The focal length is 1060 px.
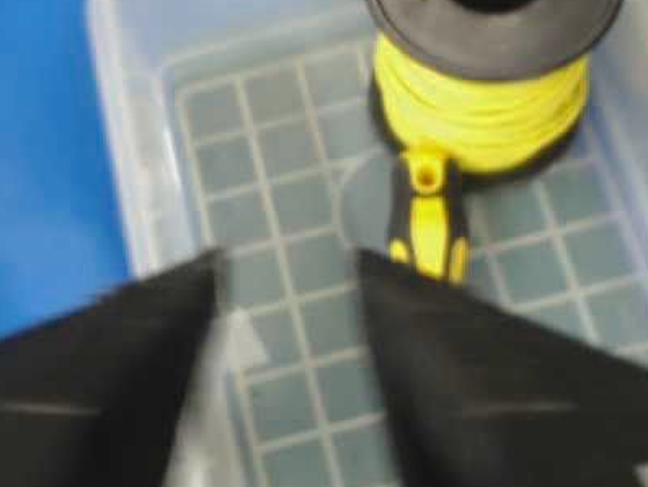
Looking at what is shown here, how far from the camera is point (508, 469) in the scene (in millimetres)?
82

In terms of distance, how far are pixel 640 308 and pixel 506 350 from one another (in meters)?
0.273

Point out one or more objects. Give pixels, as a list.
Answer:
- spool (495,0)

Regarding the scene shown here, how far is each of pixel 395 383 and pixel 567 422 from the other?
0.149 feet

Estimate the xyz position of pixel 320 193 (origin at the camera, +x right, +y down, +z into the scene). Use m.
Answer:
(-0.001, -0.019, 0.397)

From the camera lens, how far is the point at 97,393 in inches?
3.78

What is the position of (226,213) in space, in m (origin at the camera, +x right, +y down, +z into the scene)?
(-0.037, -0.011, 0.396)

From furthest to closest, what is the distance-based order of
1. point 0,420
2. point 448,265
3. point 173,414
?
point 448,265 → point 173,414 → point 0,420

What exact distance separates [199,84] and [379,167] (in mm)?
78

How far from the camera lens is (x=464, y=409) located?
0.310 ft

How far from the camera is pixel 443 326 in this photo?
0.376 ft

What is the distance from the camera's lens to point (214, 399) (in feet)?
1.224

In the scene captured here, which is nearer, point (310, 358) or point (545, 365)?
point (545, 365)

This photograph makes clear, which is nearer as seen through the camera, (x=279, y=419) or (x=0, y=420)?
(x=0, y=420)

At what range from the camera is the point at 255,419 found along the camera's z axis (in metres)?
0.371

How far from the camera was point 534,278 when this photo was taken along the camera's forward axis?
372 millimetres

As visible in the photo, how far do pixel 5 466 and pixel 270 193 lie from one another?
0.322 m

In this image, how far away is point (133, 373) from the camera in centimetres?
10.9
